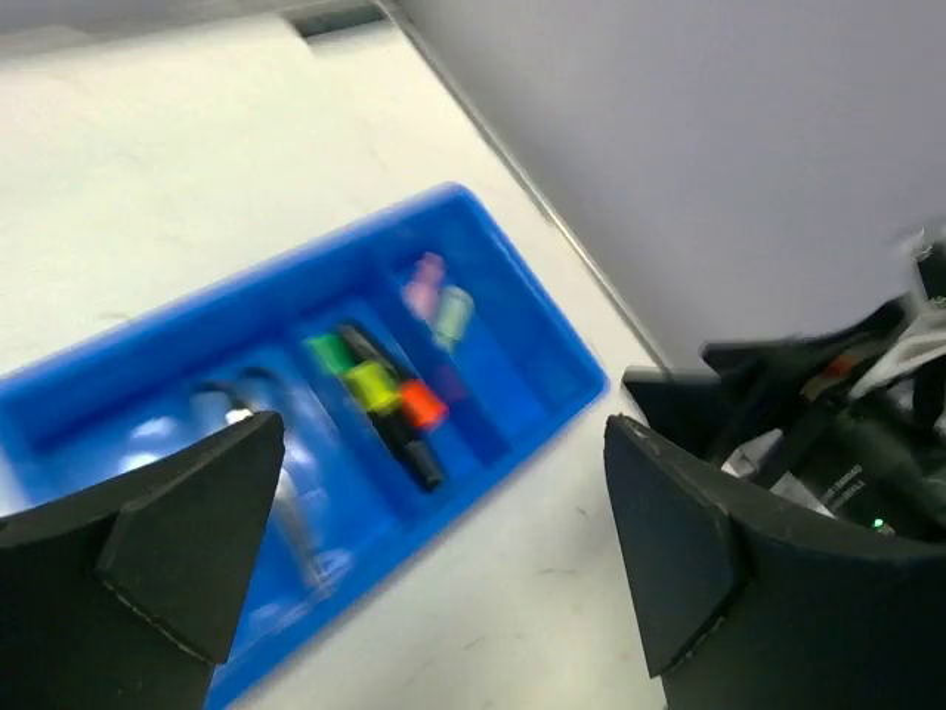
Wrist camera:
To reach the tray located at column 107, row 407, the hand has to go left.
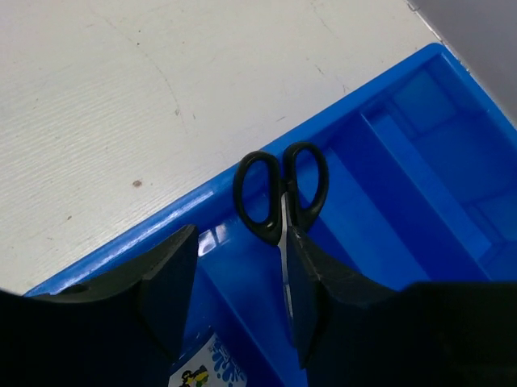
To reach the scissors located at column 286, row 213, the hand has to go right.
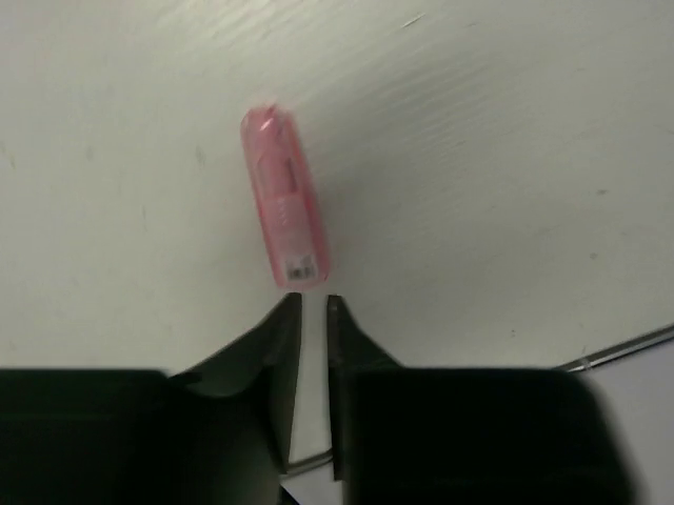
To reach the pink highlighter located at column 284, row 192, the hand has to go left.
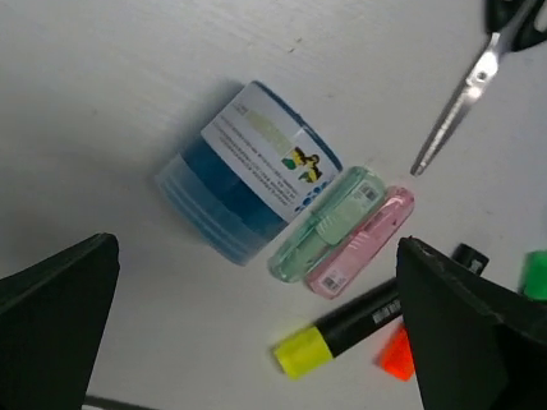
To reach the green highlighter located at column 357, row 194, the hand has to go right.
